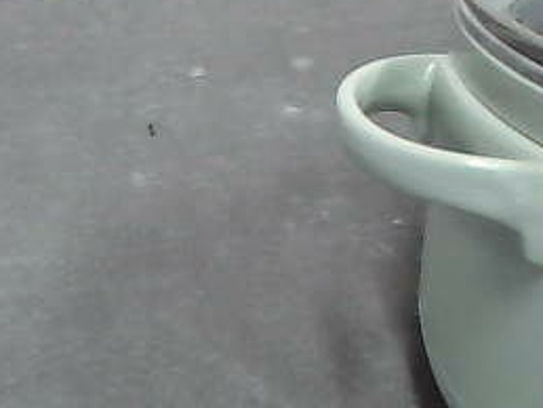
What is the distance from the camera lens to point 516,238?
219 millimetres

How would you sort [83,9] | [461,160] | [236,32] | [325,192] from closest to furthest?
[461,160]
[325,192]
[236,32]
[83,9]

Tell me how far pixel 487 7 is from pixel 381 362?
5.82 inches

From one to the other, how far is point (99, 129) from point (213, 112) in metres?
0.063

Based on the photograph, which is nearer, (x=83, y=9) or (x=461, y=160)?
(x=461, y=160)

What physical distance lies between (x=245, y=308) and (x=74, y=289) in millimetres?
72

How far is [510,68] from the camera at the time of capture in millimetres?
218

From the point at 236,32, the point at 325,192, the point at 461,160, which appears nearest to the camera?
the point at 461,160

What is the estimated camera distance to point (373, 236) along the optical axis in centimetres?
41.4

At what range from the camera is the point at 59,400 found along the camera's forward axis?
1.076ft

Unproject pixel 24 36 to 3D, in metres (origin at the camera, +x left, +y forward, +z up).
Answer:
(0.166, 0.665, 0.112)

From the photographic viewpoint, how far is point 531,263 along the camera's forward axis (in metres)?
0.216

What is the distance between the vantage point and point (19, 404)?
327 millimetres

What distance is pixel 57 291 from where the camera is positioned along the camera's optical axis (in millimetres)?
388

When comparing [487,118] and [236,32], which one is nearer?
[487,118]

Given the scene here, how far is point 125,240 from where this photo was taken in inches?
16.61

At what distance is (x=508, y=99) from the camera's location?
0.719 feet

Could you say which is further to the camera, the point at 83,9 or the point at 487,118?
the point at 83,9

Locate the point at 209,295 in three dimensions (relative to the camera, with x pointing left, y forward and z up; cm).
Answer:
(2.5, 38.1, -3.7)

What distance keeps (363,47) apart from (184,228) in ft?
0.794

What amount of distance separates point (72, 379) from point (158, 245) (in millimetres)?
93

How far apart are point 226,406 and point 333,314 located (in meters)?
0.065

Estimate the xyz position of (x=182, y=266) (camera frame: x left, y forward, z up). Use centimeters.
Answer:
(3.7, 40.1, -2.6)
